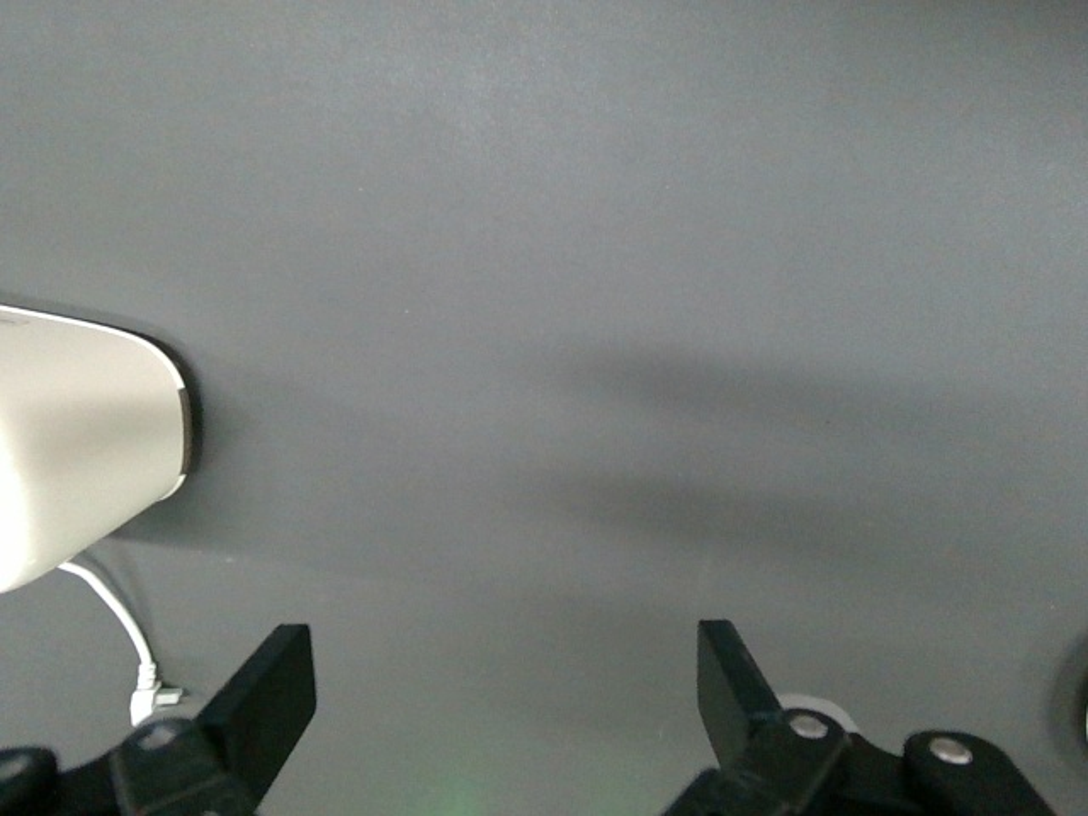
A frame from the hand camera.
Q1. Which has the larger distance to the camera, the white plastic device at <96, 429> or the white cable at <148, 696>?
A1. the white cable

